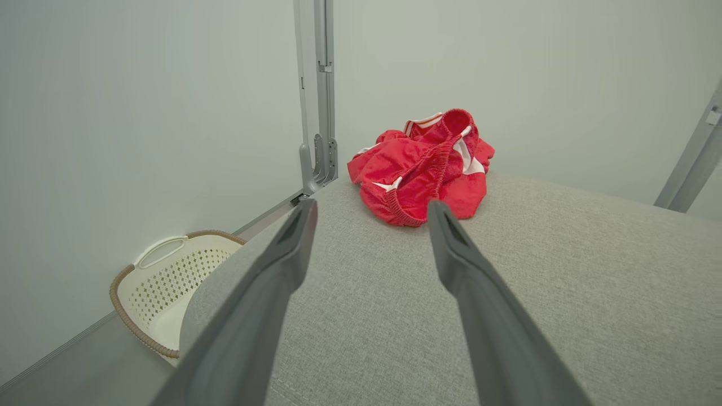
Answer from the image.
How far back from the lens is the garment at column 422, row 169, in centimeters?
36.5 cm
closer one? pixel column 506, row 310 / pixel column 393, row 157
pixel column 506, row 310
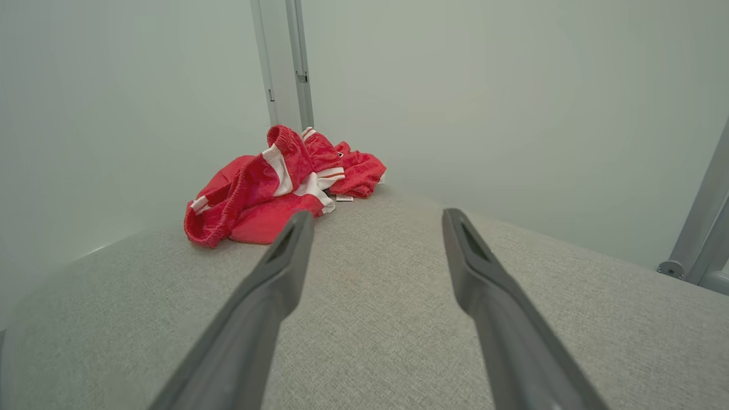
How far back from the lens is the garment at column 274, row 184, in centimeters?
40.2 cm
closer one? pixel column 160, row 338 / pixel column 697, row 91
pixel column 160, row 338
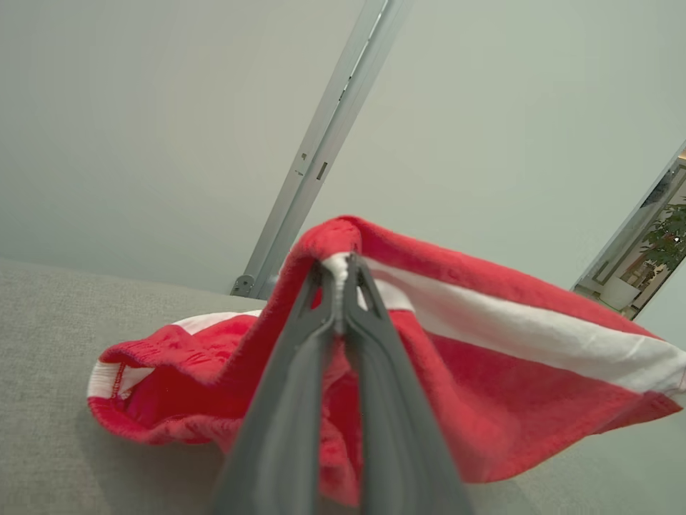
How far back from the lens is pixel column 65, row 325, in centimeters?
24.1 cm
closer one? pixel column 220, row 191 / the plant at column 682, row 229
pixel column 220, row 191
